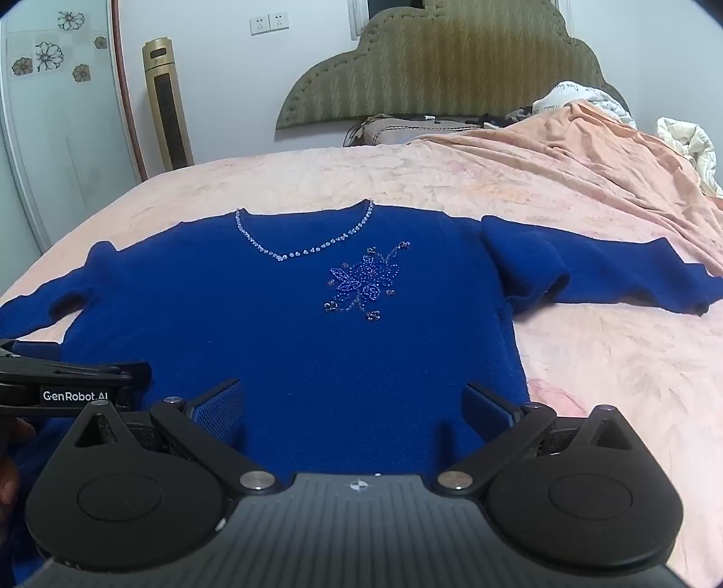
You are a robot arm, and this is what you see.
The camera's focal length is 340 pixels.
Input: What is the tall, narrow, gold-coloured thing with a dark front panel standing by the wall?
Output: It looks like an upright floor-standing appliance, though its exact use isn't clear.
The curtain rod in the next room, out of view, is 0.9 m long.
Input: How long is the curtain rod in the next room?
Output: The curtain rod in the next room is 0.9 m long.
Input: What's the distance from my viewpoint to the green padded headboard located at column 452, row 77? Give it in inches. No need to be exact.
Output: 50 inches
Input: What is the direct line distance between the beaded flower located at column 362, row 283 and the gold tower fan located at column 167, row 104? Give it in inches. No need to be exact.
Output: 52 inches
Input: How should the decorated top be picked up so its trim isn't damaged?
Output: Grip plain fabric, avoiding the beads.
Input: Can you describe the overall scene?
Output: This is a bedroom where a piece of clothing has been spread out on a bed, with gripper jaws in the foreground. Behind the bed are a curved padded headboard and some bunched fabric. A frosted glass door with flower designs is on the left, and the walls are pale.
